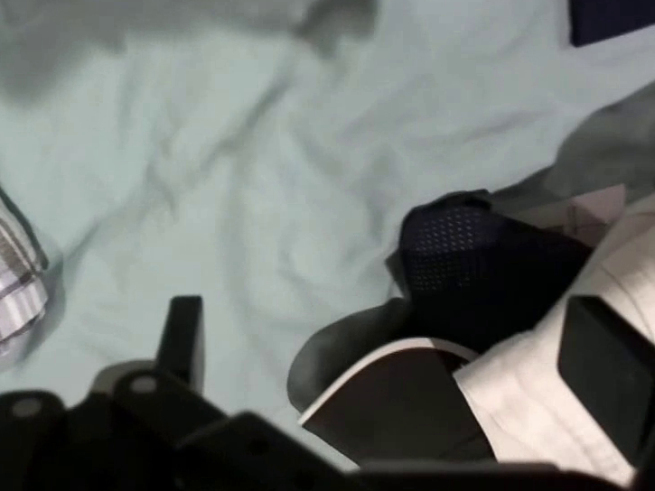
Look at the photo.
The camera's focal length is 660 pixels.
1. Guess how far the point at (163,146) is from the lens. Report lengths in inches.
Around 13.4 inches.
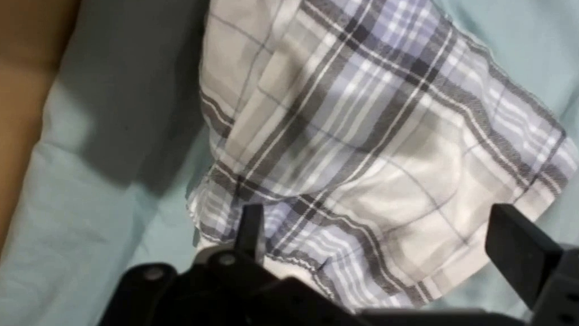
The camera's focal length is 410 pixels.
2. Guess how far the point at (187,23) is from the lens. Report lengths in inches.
Around 11.0 inches.
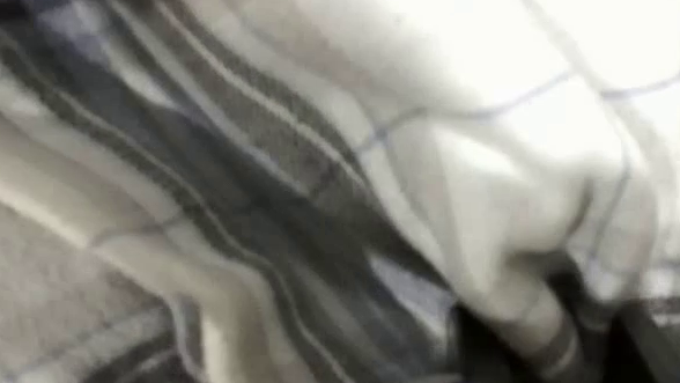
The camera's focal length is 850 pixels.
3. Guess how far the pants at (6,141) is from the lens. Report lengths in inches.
Around 6.0 inches.
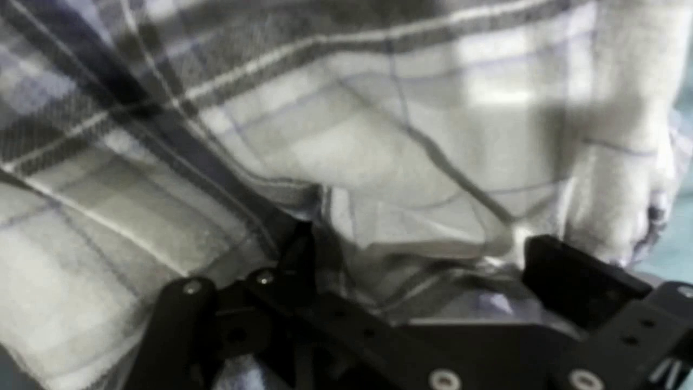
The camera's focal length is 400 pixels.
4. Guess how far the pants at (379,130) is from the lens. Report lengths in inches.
Around 4.9 inches.
